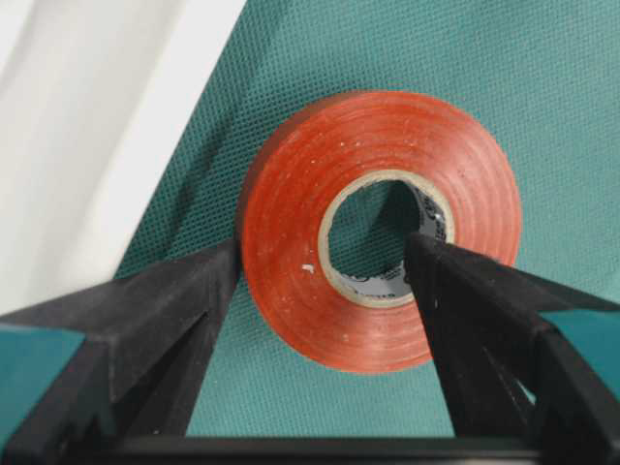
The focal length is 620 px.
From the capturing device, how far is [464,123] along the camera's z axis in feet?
0.50

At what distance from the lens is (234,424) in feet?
0.59

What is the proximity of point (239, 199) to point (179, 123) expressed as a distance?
0.05 metres

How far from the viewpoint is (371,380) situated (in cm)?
18.6

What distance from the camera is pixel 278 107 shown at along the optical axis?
162 mm

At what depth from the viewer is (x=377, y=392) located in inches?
7.39

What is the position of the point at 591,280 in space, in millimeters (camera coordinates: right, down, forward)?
(92, 17, 194)

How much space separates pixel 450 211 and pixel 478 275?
0.04 meters

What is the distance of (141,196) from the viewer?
108 mm

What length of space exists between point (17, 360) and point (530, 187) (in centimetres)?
14.8

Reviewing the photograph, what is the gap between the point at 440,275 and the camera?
0.14 meters

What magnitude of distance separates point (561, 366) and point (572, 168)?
0.11 meters

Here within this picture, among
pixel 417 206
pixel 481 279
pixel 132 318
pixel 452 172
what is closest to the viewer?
pixel 132 318

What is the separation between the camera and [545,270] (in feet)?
0.62

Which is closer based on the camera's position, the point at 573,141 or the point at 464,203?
the point at 464,203

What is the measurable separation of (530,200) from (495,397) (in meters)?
0.09

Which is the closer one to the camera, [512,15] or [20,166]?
[20,166]

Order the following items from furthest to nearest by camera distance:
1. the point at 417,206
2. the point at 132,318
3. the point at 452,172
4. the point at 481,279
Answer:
the point at 417,206
the point at 452,172
the point at 481,279
the point at 132,318

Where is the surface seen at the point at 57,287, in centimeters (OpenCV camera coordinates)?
(-4.7, 1.1, 11.9)

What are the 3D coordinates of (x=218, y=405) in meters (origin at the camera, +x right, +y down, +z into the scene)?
(-0.024, 0.051, 0.178)

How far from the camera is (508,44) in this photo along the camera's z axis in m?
0.17

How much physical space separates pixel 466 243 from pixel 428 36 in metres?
0.06

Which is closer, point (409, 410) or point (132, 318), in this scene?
point (132, 318)
